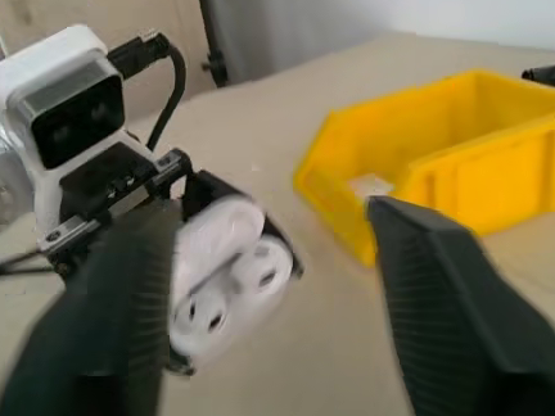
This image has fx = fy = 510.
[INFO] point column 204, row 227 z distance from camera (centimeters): 20.6
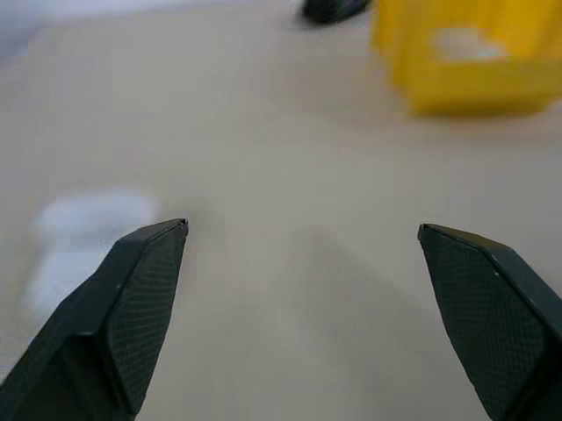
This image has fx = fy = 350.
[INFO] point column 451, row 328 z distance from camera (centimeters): 8.4
